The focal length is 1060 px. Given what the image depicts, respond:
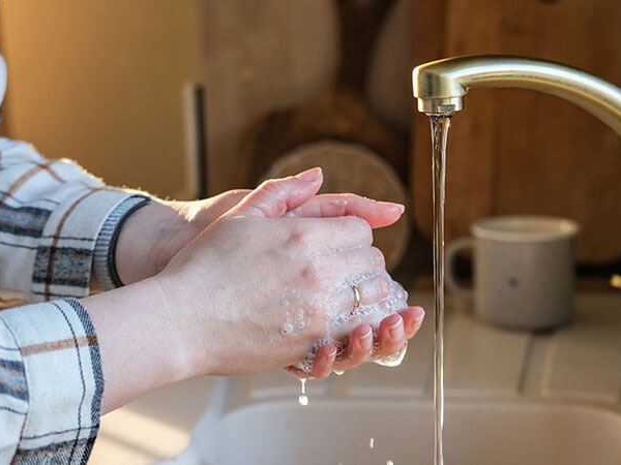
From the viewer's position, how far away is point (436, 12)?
4.02 feet

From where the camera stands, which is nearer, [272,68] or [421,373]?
[421,373]

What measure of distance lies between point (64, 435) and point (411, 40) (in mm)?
832

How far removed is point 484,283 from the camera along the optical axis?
115 cm

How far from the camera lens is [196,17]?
1.70 metres

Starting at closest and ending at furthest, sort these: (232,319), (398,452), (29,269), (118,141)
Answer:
(232,319) → (29,269) → (398,452) → (118,141)

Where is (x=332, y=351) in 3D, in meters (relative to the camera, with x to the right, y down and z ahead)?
(0.01, 0.07, 0.63)

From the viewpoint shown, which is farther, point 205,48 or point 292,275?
point 205,48

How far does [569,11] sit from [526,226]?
248 mm

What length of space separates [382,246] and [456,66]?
662mm

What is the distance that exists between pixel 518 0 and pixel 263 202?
63 centimetres

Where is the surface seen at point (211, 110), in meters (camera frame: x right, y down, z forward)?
(-0.12, -0.15, 1.31)

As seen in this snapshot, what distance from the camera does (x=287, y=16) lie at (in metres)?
1.28

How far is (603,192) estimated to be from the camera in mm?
1224

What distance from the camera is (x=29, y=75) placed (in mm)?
1732

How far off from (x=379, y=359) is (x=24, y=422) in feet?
0.85

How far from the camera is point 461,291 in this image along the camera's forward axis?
1.20m

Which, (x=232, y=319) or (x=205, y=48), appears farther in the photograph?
(x=205, y=48)

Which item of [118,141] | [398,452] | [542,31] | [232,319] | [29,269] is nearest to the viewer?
[232,319]

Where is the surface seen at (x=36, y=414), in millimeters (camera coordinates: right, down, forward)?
(-133, 89, 518)

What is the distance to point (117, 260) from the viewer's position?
0.74 meters

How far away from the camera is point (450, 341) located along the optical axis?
1129mm

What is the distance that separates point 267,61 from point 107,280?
1.98 feet
